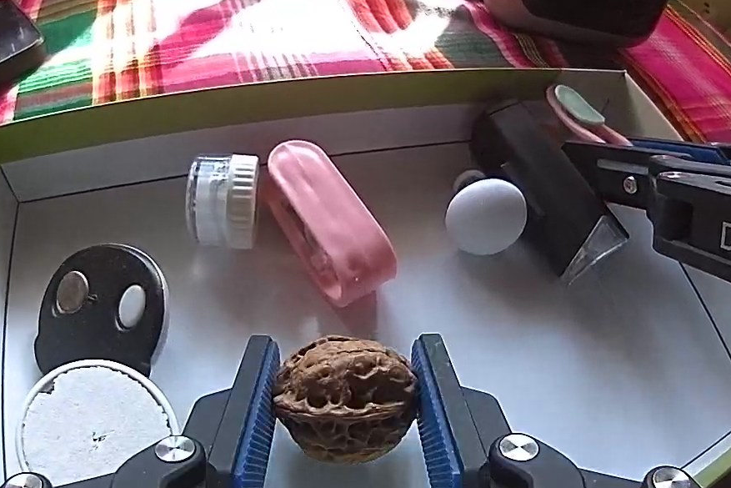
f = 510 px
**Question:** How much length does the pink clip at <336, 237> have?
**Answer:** My estimate is 4.9 cm.

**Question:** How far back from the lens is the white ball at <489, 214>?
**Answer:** The depth is 15.1 cm.

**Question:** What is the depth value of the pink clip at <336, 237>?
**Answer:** About 13.4 cm from the camera.

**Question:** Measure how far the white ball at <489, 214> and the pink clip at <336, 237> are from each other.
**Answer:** Around 5.0 cm, point to point.

